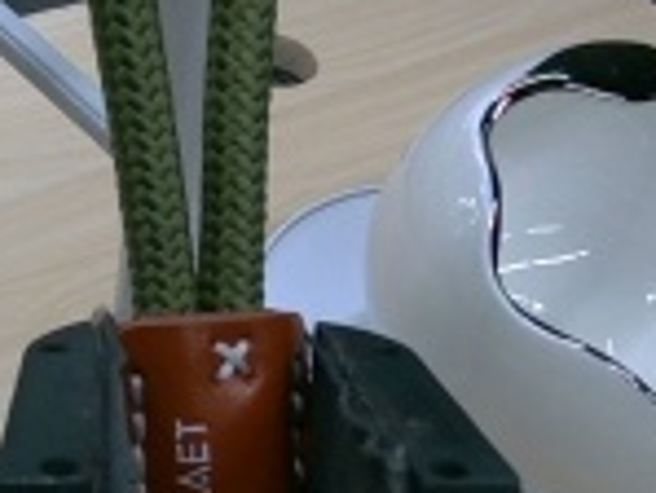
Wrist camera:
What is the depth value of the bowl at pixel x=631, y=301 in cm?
34.3

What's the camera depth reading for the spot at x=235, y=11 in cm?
9.5

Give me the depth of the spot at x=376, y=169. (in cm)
43.5

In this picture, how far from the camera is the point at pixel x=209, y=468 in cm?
9.0

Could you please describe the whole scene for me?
A dark gripper is holding a brown tab with white stitching, from which green braided cord extends upward. To the right is a glossy white rounded vessel with a wavy, dark-edged opening. They are seen above a light surface with a wood-grain look.

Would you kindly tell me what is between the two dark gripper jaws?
The brown stitched tab

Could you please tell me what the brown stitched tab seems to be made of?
Leather or a leather-like material

